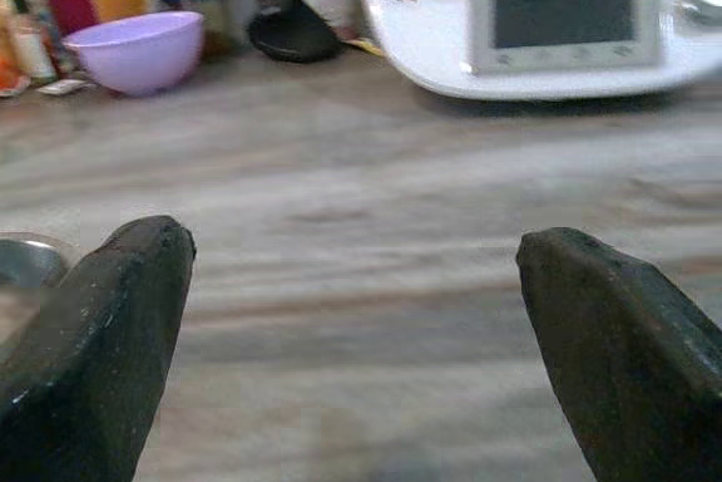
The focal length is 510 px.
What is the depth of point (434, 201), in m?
0.273
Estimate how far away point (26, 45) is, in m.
0.583
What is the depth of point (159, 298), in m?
0.081
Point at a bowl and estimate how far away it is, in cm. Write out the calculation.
Position in the image: (141, 54)
Edges: (85, 67), (203, 42)
Size in the image = √((203 - 85)² + (67 - 42)²) = 121 px
Actual size ≈ 11.8 cm
Distance = focal length · actual size / size in the image = 510 · 11.8 / 121 = 49.7 cm
